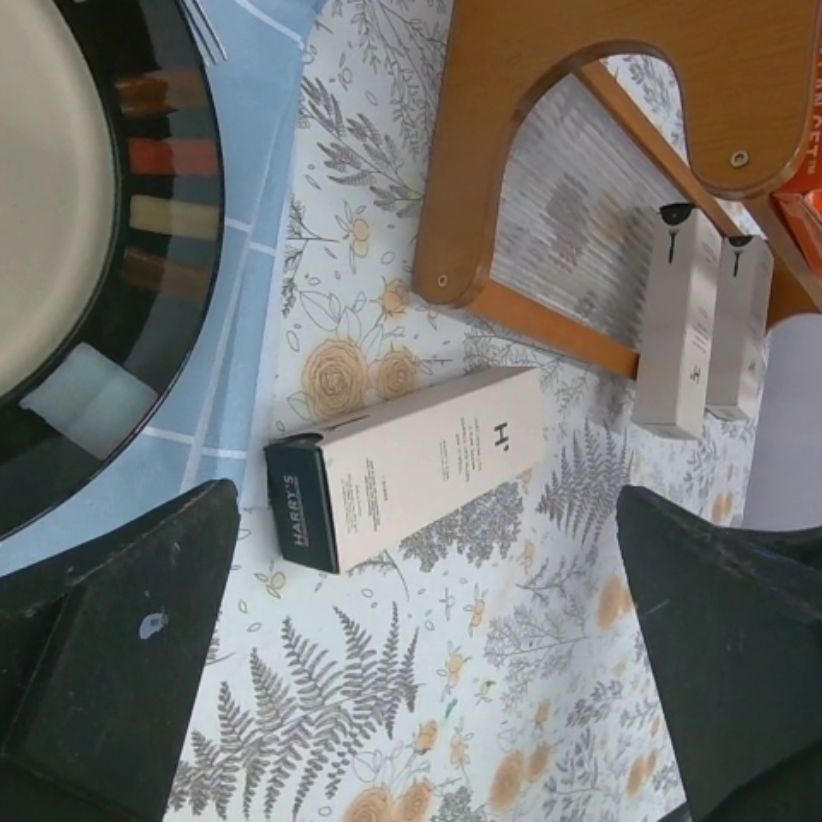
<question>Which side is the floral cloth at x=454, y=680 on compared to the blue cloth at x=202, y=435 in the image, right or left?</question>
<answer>Right.</answer>
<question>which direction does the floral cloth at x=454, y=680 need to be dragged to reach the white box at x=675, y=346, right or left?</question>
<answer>Right.</answer>
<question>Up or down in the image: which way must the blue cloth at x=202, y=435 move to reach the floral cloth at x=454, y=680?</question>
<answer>Down.</answer>
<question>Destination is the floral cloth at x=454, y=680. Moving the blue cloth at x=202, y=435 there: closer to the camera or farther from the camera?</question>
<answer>Farther.</answer>
